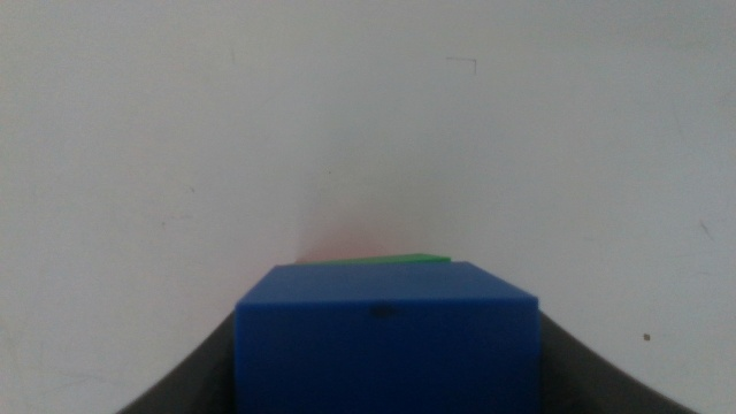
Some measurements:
point [133, 238] depth estimate = 23.5cm.
shallower of point [117, 174] and the blue cube at [385, 344] = The blue cube at [385, 344].
depth at point [426, 393] = 9.6cm.
depth at point [575, 313] = 25.2cm.
distance camera to point [191, 121] = 24.0cm.
camera depth of point [683, 182] = 26.6cm.
measured depth of point [648, 161] = 26.4cm.
